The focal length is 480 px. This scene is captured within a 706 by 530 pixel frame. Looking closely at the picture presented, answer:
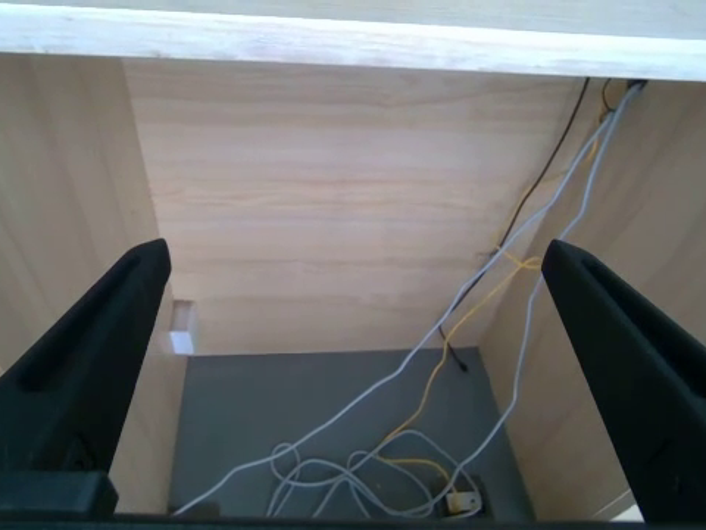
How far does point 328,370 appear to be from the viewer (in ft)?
3.59

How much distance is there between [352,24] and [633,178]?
0.67 meters

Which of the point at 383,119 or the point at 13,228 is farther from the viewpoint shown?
the point at 383,119

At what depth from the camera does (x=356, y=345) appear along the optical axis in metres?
1.12

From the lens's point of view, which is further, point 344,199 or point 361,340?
point 361,340

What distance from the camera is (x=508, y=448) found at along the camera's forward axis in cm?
104.5

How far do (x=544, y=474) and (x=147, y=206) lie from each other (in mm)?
852

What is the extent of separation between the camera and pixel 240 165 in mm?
753

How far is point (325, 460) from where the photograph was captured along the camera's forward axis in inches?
38.30

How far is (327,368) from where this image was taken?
1096mm

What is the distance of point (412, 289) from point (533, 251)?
0.24 metres

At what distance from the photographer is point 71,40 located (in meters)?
0.18

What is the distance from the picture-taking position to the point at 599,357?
114 mm

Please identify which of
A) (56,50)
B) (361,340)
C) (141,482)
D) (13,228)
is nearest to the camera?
(56,50)

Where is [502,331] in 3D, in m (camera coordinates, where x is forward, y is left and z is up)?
(1.075, -0.318, -0.147)

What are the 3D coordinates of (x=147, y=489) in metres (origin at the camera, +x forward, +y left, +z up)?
(0.759, 0.326, -0.358)

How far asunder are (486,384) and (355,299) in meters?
0.37

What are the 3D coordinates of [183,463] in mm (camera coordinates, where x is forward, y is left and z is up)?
(931, 330, -386)

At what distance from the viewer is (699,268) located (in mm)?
638

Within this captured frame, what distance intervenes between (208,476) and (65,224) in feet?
2.14

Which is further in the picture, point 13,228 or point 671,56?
point 13,228

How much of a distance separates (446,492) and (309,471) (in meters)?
0.27

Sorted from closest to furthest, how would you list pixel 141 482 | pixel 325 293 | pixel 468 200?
pixel 141 482
pixel 468 200
pixel 325 293
